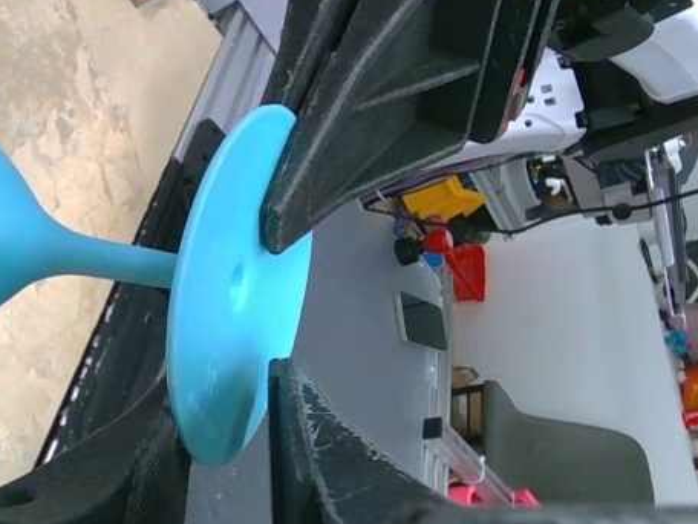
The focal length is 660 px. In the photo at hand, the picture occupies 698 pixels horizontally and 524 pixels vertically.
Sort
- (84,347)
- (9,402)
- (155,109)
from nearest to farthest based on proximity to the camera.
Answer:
(9,402), (84,347), (155,109)

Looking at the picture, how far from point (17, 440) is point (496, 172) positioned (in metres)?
1.219

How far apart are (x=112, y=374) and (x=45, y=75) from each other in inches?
9.19

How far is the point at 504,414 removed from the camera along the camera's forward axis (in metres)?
2.496

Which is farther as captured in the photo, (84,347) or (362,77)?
(84,347)

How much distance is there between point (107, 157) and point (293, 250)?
0.410 m

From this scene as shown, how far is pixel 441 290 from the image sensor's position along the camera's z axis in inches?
42.64

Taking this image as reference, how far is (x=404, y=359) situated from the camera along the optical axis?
0.894 meters

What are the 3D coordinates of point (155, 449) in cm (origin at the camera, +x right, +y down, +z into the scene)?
(-2.8, 2.7, 9.4)

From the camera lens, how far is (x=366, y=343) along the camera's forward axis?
2.662 ft

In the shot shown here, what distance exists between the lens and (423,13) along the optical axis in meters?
0.170

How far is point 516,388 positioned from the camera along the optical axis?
291.5 cm

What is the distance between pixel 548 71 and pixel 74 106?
14.50 inches

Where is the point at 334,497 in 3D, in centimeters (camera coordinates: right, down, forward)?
(-0.2, 2.7, 7.4)

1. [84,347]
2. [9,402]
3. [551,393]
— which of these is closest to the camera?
[9,402]

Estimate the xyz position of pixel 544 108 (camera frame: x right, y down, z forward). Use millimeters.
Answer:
(145, -115, 510)

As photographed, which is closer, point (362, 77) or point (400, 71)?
point (362, 77)

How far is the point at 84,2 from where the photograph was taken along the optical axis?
53.9 centimetres

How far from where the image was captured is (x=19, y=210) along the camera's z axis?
13.5 cm

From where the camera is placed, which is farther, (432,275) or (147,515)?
(432,275)

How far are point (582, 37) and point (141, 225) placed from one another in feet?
1.224

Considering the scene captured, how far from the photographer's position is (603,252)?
3176 millimetres

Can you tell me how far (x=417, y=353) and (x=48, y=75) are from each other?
0.623m
